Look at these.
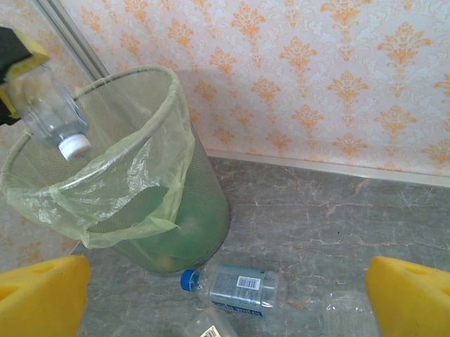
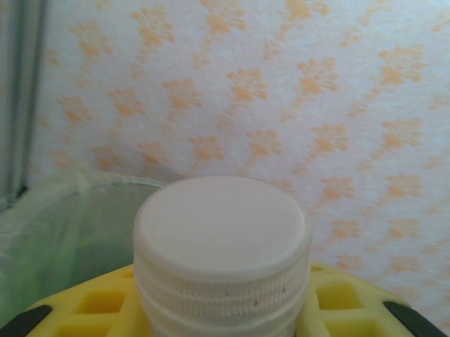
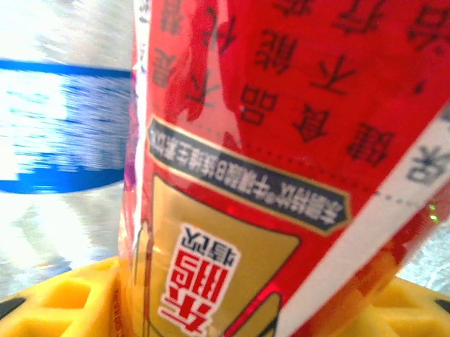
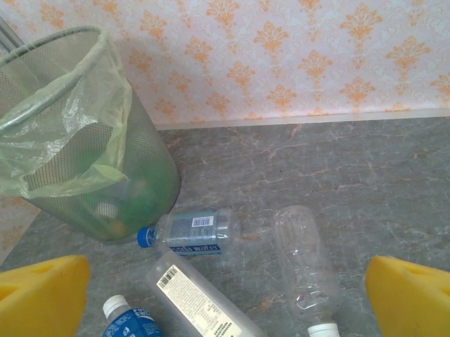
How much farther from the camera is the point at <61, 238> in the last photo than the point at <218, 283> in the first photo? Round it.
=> 0.15 meters.
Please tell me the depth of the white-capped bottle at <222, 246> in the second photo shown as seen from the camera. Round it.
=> About 0.05 meters.
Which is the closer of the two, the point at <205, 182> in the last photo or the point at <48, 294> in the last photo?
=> The point at <48, 294> in the last photo.
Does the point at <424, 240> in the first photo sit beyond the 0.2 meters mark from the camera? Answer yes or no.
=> Yes.
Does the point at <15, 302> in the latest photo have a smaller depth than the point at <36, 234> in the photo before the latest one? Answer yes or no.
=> Yes.
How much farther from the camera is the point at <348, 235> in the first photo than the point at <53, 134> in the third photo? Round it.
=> 0.35 meters.
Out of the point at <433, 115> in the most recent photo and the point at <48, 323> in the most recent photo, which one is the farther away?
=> The point at <433, 115> in the most recent photo.
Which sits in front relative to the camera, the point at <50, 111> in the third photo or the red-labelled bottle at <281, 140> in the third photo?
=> The red-labelled bottle at <281, 140> in the third photo.
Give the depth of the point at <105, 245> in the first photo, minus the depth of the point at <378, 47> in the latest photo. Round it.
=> -0.11 meters.
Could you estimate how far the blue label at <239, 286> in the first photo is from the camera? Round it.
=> About 0.38 meters.
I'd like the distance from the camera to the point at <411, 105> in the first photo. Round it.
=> About 0.41 meters.
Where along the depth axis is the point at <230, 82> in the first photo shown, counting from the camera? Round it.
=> About 0.54 meters.
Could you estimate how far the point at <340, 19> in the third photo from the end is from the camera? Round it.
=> About 0.32 meters.
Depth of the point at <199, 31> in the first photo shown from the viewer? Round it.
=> About 0.48 meters.
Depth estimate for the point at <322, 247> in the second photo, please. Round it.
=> About 0.53 meters.
